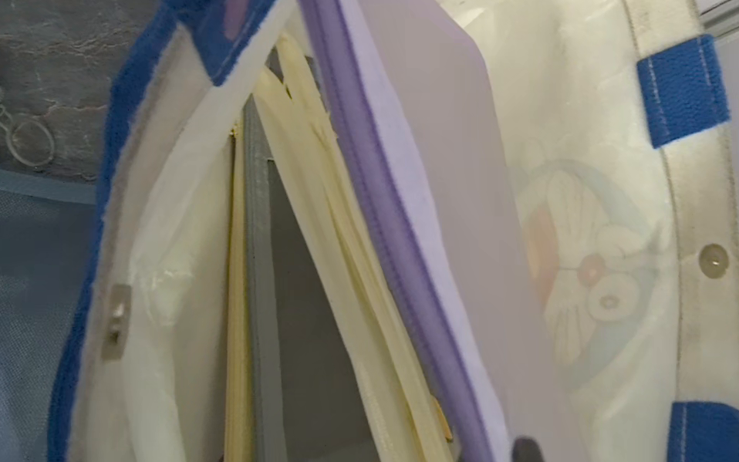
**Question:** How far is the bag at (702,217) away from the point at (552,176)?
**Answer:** Roughly 3.3 inches in a straight line.

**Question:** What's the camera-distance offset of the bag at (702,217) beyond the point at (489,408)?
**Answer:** 4.9 inches farther.

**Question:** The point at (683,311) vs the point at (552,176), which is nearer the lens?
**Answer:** Pretty sure it's the point at (683,311).

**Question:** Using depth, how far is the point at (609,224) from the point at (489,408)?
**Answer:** Just about 7.7 inches.

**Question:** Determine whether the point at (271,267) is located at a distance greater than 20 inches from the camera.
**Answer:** No.

